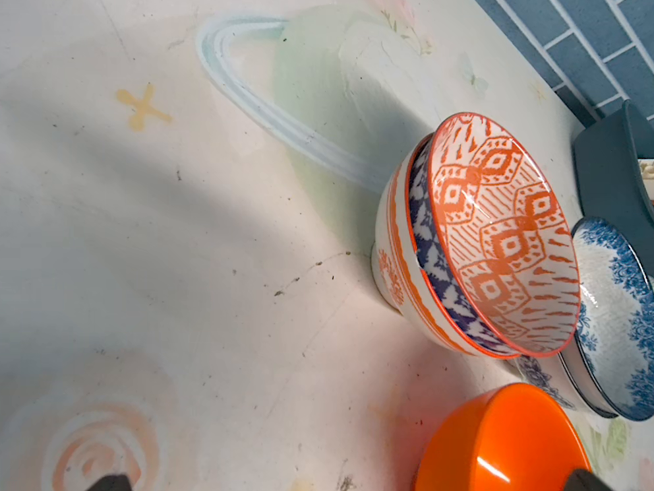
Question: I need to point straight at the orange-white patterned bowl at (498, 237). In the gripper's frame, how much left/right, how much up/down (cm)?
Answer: right by 9.4 centimetres, then down by 3.9 centimetres

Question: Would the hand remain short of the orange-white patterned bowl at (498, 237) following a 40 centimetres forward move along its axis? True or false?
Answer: false

